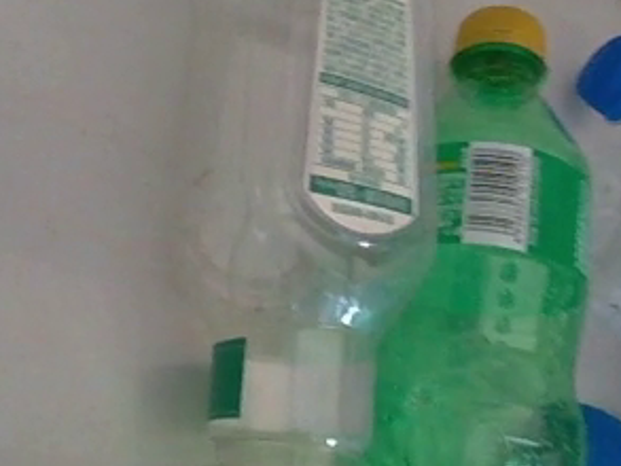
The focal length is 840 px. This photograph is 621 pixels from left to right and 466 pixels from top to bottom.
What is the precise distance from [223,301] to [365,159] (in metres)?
0.050

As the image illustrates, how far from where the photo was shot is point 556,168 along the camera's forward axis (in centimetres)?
23.0

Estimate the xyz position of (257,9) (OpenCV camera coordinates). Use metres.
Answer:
(-0.014, -0.058, 0.212)

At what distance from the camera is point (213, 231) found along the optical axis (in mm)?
207

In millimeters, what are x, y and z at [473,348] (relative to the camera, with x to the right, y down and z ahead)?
(41, 29, 212)

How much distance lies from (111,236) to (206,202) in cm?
3.3

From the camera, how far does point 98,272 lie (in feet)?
0.720

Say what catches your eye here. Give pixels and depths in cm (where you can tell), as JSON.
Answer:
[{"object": "clear bottle", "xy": [297, 234]}, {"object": "green bottle", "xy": [488, 297], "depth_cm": 21.5}]

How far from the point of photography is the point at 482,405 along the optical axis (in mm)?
207

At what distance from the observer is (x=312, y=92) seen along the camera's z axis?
0.197 m

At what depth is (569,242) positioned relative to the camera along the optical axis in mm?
226

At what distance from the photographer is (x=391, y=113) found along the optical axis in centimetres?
20.6

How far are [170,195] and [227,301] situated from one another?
4.3 cm

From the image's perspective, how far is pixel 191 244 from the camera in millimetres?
229

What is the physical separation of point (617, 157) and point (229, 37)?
134 mm

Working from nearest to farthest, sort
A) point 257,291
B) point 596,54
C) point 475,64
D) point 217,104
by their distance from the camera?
point 257,291, point 217,104, point 475,64, point 596,54

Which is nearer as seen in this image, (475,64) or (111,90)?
(111,90)

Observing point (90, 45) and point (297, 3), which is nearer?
point (297, 3)
